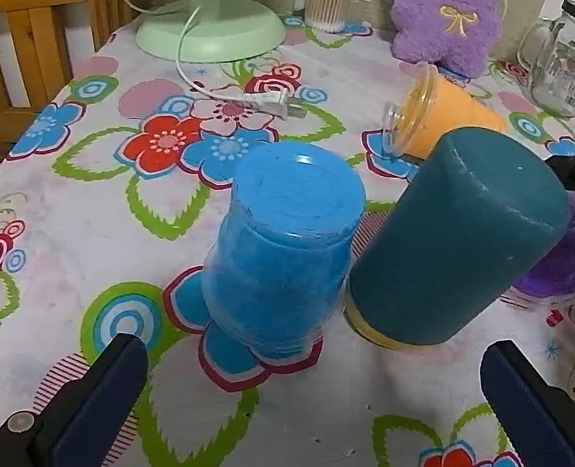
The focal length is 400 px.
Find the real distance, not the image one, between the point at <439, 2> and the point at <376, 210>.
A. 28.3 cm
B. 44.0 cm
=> A.
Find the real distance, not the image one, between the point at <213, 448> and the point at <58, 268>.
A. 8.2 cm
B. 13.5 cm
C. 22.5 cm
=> B.
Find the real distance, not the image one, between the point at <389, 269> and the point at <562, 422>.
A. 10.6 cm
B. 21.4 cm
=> A.
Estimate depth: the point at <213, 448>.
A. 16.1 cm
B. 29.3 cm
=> A.
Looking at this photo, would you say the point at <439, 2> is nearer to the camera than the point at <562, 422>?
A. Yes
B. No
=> B.
